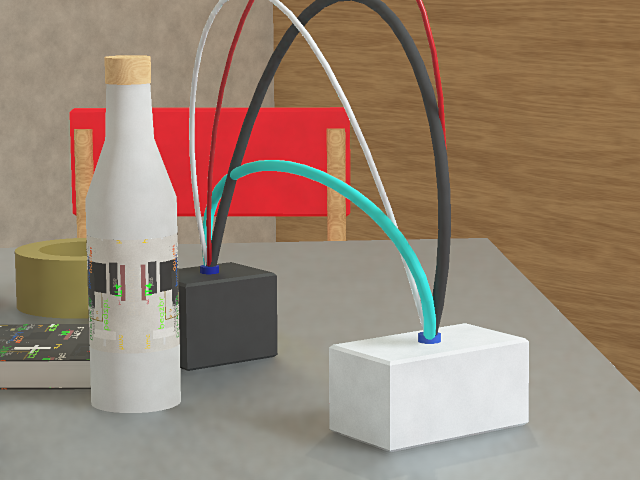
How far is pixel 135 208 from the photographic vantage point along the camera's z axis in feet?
4.094

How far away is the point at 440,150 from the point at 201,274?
0.304 m

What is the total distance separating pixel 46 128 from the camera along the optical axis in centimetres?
503.5

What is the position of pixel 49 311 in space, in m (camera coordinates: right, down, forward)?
(-0.221, 0.058, 1.581)

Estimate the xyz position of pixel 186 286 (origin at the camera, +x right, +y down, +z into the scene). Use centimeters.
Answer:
(-9.5, 3.3, 137.6)

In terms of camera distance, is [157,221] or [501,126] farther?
[501,126]

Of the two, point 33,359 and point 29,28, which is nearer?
point 33,359

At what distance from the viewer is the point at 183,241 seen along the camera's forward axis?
537.4cm

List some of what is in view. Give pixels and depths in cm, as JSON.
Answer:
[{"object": "bottle", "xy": [132, 254], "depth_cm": 125.2}]

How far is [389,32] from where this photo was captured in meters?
5.137

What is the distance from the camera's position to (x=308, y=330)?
152.2 centimetres

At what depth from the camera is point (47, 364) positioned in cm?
133.5

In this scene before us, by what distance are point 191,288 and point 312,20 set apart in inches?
159.06

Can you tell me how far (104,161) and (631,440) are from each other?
0.381 m

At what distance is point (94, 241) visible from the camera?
126.1 centimetres

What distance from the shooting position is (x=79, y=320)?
1.569 m

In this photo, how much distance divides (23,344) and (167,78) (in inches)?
154.70

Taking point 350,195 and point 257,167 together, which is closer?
point 350,195
